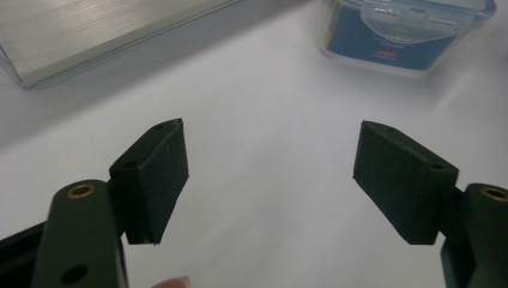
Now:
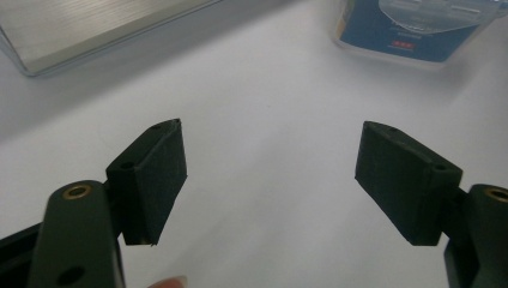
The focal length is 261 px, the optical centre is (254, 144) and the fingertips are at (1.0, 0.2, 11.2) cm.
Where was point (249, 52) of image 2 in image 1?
[241, 60]
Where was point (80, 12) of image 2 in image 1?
[75, 25]
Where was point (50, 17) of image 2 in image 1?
[46, 30]
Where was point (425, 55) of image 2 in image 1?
[408, 64]
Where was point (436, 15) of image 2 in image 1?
[415, 26]
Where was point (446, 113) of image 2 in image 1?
[430, 118]
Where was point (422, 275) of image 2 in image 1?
[418, 274]
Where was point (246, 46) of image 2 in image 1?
[238, 54]
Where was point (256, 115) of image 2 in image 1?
[250, 121]
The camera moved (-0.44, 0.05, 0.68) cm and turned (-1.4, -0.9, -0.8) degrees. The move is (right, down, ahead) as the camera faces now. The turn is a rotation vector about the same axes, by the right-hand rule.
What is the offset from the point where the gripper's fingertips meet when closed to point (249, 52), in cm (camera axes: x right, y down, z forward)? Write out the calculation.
Same point in image 1: (241, 60)
Lens distortion: small
With the camera's turn undone = (241, 60) rotated by (1.4, 0.9, 0.8) degrees = (246, 53)
Disparity in x = 246 - 249 = -3 px, too small to triangulate
Depth ≈ 23.4 cm
Right of the camera = (x - centre x) × depth / focal length = (249 - 254) × 23.4 / 261 = -0.4 cm
Down from the camera = (y - centre y) × depth / focal length = (52 - 144) × 23.4 / 261 = -8.2 cm
From the fingertips = (right, down, depth) - fingertips = (-0.4, -8.2, 23.4) - (1.0, 0.2, 11.2) = (-1.4, -8.4, 12.2) cm
Between the fingers? no
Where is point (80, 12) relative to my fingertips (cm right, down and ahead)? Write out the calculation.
Same point in image 1: (75, 25)
Lens distortion: small
With the camera's turn undone = (75, 25) rotated by (1.4, 0.9, 0.8) degrees = (81, 16)
Disparity in y = 16 - 12 = 4 px, too small to triangulate
Depth ≈ 21.7 cm
Right of the camera ≈ -14.6 cm
Down from the camera ≈ -11.1 cm
From the fingertips = (right, down, depth) - fingertips = (-14.6, -11.1, 21.7) - (1.0, 0.2, 11.2) = (-15.6, -11.3, 10.5) cm
Between the fingers? no
